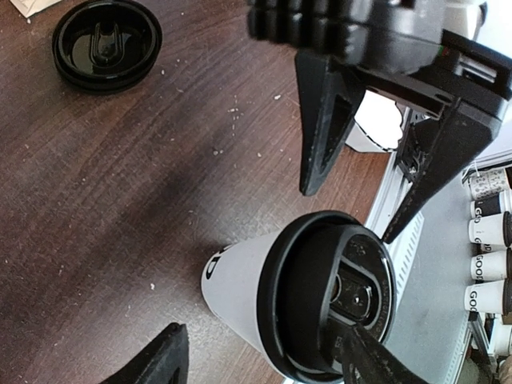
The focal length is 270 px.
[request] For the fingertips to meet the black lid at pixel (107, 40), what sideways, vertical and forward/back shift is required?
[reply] Go 13.1 centimetres left, 13.7 centimetres up and 14.5 centimetres forward.
